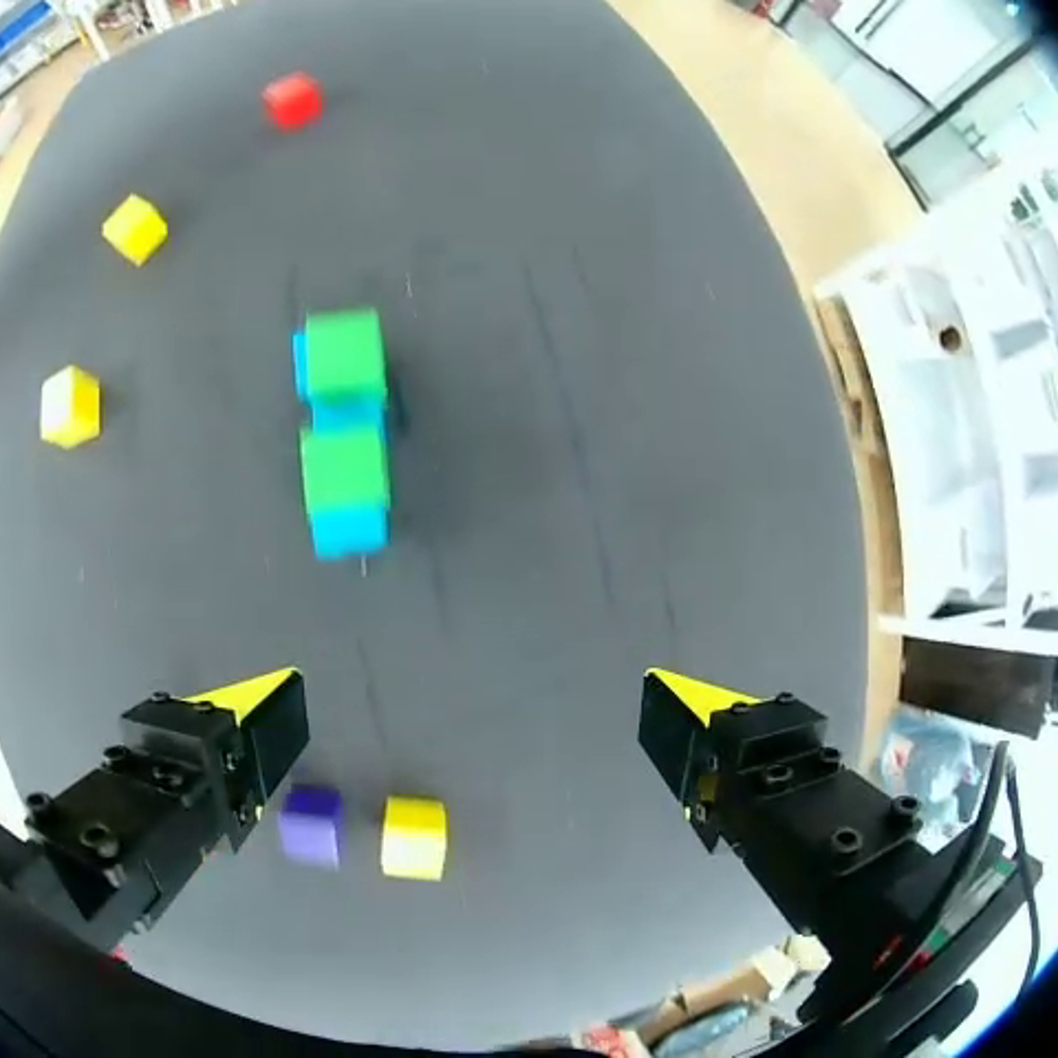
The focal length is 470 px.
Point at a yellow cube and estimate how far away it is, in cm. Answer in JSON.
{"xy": [415, 825], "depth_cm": 19.2}
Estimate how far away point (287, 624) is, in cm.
21.1
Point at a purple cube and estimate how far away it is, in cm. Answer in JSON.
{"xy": [311, 814], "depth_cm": 18.3}
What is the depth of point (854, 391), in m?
1.067
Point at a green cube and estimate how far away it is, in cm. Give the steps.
Position in the image: (340, 461)
Edges: (342, 430), (347, 507)
Apparent size = sqrt((347 - 342)^2 + (507 - 430)^2) = 77 px
Physical size ≈ 2.9 cm
Depth = focal length * physical size / apparent size = 470 * 2.9 / 77 = 17.7 cm
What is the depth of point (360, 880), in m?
0.207
